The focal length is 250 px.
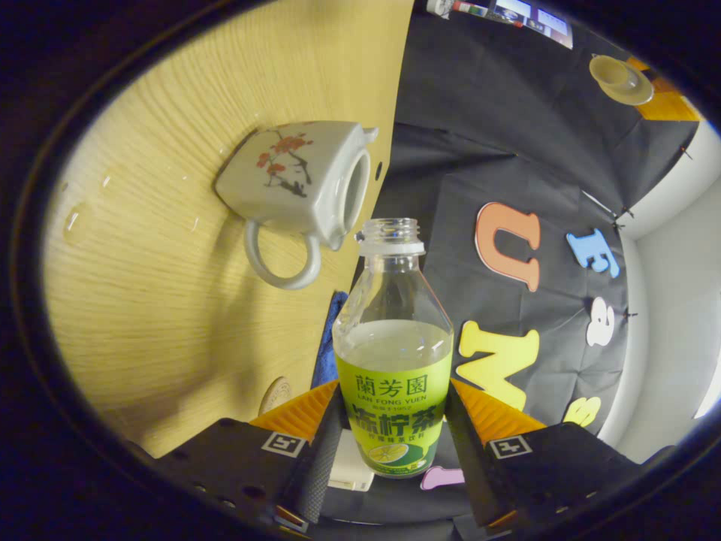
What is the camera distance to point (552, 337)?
610mm

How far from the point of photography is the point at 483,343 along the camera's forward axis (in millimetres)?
608

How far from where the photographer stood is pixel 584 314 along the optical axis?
64.3 cm

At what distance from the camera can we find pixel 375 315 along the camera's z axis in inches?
4.19

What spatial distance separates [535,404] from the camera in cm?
53.2

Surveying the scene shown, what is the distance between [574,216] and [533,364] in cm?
82.6

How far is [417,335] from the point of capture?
10.0cm

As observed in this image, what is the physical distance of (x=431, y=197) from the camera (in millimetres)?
744

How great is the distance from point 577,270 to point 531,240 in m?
0.301

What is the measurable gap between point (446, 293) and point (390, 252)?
0.595 m

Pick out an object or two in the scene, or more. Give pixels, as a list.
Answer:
- lidless white ceramic teapot [300,184]

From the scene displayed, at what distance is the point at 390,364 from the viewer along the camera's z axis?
0.096m

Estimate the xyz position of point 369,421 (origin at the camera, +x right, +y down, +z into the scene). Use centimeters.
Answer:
(0.1, 8.8, 10.3)

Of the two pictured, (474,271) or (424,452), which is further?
(474,271)

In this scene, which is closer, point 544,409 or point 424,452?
point 424,452

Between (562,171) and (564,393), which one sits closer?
(564,393)

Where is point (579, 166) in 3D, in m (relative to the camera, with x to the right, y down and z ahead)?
(1.010, -0.596, 0.681)

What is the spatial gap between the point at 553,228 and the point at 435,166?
0.582 m
